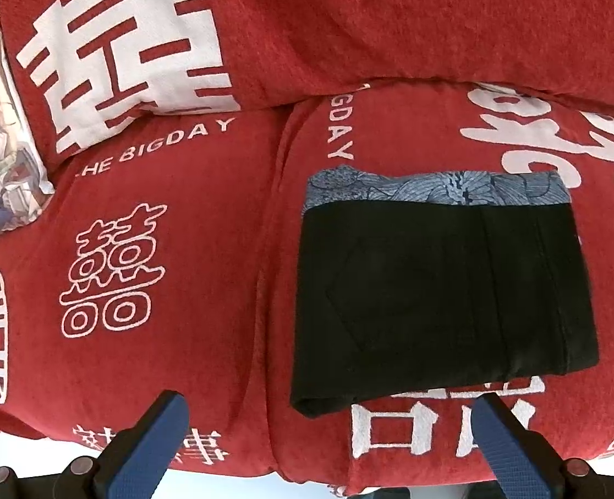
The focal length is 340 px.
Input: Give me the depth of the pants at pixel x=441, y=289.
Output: 10.2in
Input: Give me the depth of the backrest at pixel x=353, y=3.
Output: 13.4in
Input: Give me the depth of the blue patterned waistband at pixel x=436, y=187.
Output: 11.5in
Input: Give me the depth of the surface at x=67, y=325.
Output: 15.2in
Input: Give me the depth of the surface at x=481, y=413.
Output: 3.7in
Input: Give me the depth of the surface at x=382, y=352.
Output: 9.8in
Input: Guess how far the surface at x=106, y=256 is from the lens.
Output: 16.2in
